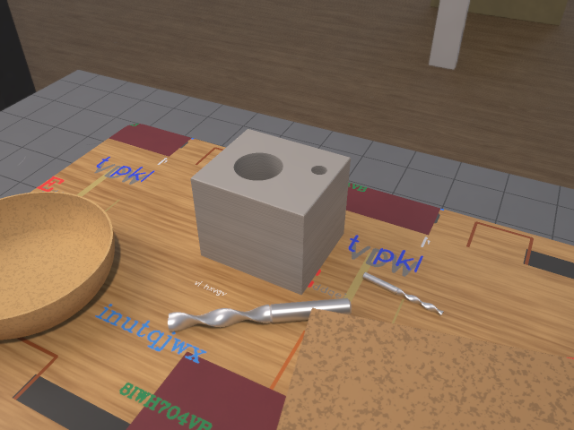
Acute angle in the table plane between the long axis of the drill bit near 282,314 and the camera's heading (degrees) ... 84
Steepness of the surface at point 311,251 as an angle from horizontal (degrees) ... 90
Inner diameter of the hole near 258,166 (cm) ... 3
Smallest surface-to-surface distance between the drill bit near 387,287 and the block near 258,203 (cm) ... 3
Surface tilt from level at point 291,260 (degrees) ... 90
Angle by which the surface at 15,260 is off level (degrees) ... 0
